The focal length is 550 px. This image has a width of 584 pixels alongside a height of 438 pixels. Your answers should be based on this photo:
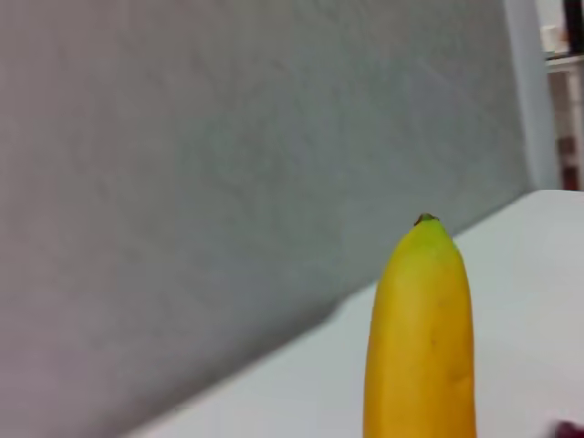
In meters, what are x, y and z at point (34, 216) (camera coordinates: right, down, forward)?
(-0.213, -0.004, 0.474)

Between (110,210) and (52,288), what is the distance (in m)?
0.085

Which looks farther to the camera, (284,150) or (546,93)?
(546,93)

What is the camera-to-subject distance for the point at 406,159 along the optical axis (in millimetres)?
740

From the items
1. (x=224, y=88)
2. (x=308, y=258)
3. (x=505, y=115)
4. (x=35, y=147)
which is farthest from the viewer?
(x=505, y=115)

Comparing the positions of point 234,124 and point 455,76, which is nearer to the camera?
point 234,124

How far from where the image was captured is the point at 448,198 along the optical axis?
80.1cm

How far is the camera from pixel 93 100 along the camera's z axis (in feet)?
1.602

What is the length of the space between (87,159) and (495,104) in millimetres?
602

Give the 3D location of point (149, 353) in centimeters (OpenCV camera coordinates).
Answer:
(-13.8, 13.3, 56.3)

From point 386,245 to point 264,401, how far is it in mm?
307

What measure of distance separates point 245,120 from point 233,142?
0.028 metres

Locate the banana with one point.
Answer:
(420, 338)

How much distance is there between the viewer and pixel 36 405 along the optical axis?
518 millimetres

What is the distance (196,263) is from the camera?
57.5 cm

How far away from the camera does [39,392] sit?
516 millimetres

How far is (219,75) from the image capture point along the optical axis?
1.830 feet

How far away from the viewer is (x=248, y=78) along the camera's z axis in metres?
0.581
